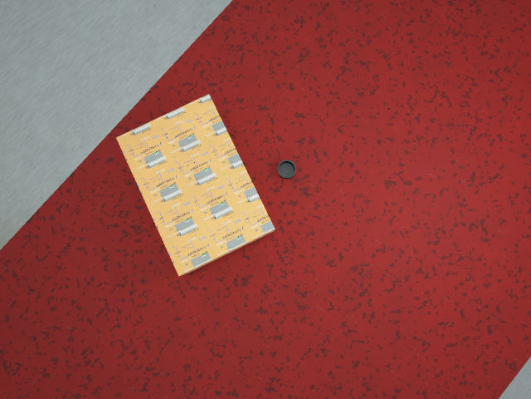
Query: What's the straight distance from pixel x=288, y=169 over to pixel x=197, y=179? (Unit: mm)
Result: 178
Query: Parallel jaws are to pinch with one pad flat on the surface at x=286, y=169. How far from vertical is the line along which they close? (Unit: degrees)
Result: 1
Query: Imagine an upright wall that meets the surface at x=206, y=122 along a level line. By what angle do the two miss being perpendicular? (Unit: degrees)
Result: 0
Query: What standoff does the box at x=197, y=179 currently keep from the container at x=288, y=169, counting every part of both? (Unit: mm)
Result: 53
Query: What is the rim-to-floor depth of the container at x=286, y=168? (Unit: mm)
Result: 12
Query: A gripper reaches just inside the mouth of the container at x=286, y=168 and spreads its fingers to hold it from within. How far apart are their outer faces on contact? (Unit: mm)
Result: 29
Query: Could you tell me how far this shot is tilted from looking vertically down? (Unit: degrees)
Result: 7
